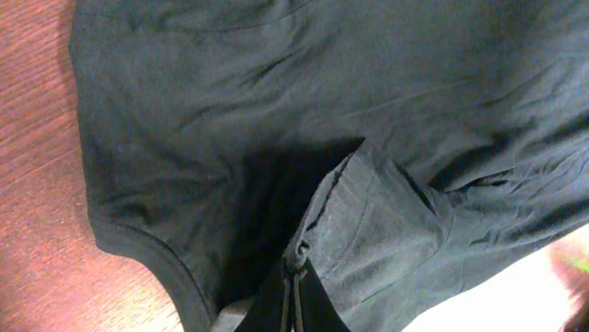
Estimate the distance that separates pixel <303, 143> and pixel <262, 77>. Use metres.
0.060 meters.
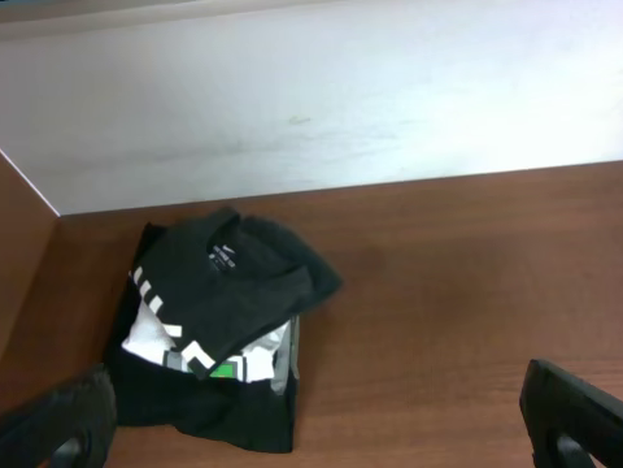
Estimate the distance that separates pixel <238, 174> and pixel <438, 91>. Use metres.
0.385 meters.
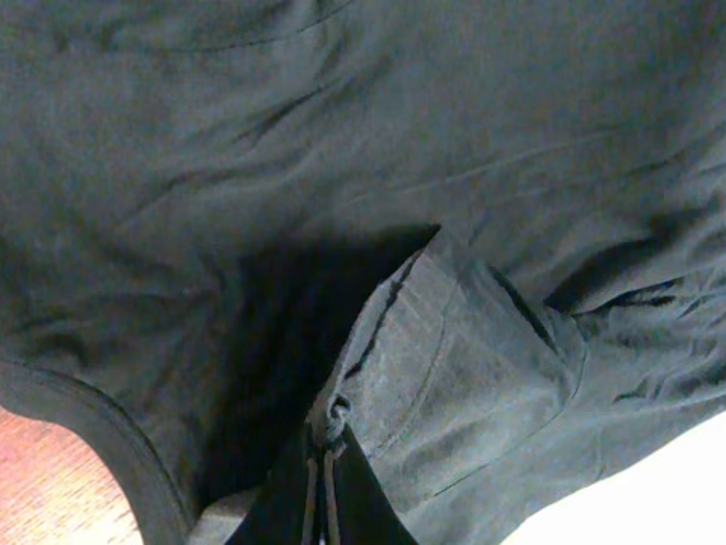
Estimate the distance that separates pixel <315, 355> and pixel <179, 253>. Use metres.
0.084 meters.
